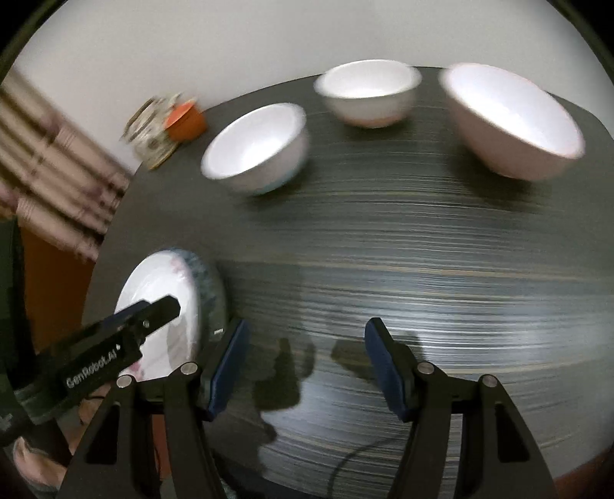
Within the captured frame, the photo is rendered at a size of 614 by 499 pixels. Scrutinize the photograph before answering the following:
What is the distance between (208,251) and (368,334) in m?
0.208

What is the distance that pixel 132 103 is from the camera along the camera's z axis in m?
0.406

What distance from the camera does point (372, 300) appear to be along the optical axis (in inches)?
6.86

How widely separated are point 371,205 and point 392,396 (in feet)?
0.550

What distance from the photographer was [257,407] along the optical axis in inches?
6.75

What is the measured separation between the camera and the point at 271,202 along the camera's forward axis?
245mm

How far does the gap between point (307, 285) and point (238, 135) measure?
7.55 inches

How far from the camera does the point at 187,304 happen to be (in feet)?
0.651

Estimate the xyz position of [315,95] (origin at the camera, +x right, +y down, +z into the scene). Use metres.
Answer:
(0.014, -0.260, 0.308)

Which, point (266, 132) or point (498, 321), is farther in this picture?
point (266, 132)

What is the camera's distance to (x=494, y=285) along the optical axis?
0.466 ft

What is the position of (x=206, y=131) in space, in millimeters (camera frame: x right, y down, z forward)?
(-195, -253, 385)

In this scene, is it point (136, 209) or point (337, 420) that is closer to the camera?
point (337, 420)

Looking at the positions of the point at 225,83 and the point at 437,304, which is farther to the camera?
the point at 225,83

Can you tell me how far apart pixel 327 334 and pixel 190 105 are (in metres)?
0.438

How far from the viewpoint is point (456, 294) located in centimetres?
15.2

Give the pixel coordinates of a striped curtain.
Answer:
(58, 173)

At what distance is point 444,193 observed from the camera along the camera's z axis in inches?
7.20
